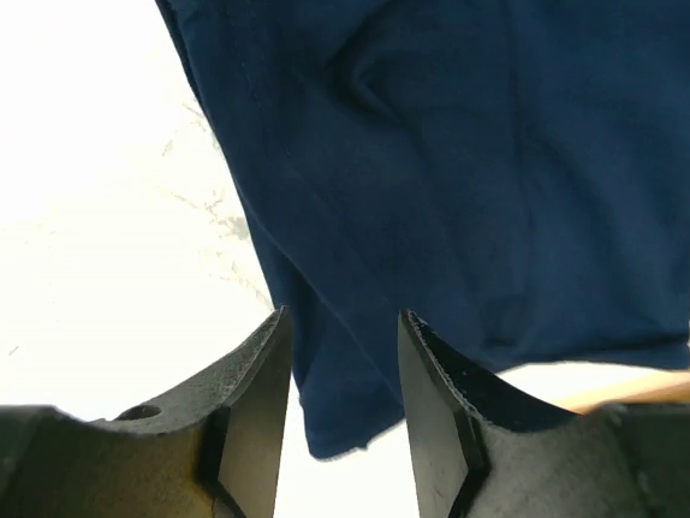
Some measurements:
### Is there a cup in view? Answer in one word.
No

### Compared with pixel [106, 77], is pixel [564, 114] closer to the camera? (Y/N)
N

### If I'm looking through this camera, how far away is the dark navy t-shirt located at [485, 147]? Report lengths in centimeters. Roughly is fine. Number only.
18

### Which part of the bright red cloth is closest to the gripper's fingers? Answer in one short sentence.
The cloth is dark blue rather than bright red, and its lower edge is closest to the fingers.

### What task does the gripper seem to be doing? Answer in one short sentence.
It seems to be handling a piece of cloth laid on a surface, perhaps to fold or straighten it.

### How far back from the lens is pixel [101, 0]? Report lengths in centimeters. Roughly is fine. Number only.
13

